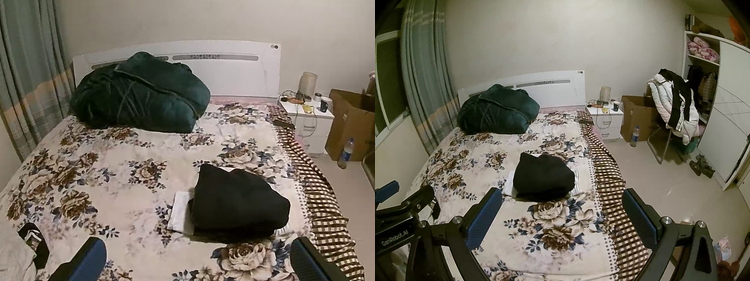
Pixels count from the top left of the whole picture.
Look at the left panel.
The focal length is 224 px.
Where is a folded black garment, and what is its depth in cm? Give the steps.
Position in the image: (237, 204)
Edges: (191, 199), (288, 215)
Apparent span = √((288 - 191)² + (215 - 199)²) = 98 px
True span ≈ 33.6 cm
Distance = focal length · true span / apparent span = 224 · 33.6 / 98 = 76.8 cm
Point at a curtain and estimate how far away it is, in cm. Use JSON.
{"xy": [20, 53], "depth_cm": 106.9}
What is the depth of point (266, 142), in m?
1.23
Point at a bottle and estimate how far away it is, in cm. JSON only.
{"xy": [346, 153], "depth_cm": 168.2}
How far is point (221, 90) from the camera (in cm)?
179.0
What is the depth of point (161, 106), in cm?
131.7
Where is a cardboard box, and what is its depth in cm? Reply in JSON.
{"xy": [352, 122], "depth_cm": 154.3}
